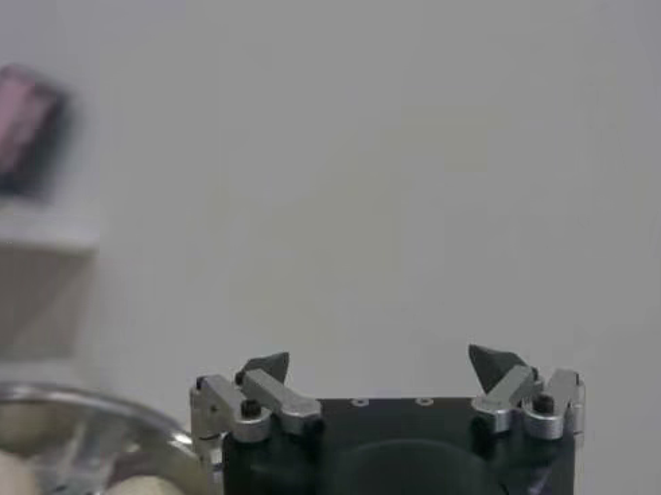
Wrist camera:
Question: Tell me how far it is between pixel x=598, y=431 and pixel x=370, y=26. Answer in inches. Leave out the unit.
Answer: 23.6

Question: Identify the one closer to the camera: pixel x=575, y=179 or pixel x=124, y=168.
Answer: pixel x=575, y=179

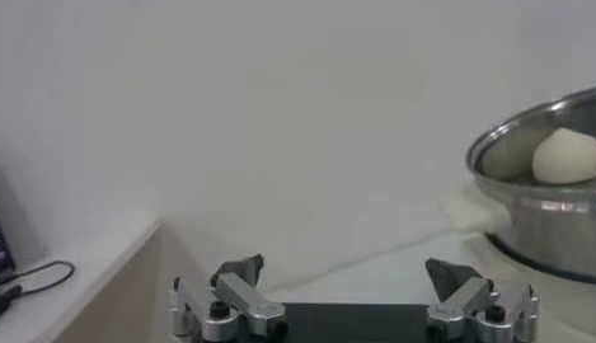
Question: Tell me how far it is between pixel x=578, y=280 and pixel x=406, y=5. Answer in inches. Leave out the unit.
Answer: 19.4

Question: Identify the one closer to the camera: pixel x=578, y=280 or pixel x=131, y=3.
Answer: pixel x=578, y=280

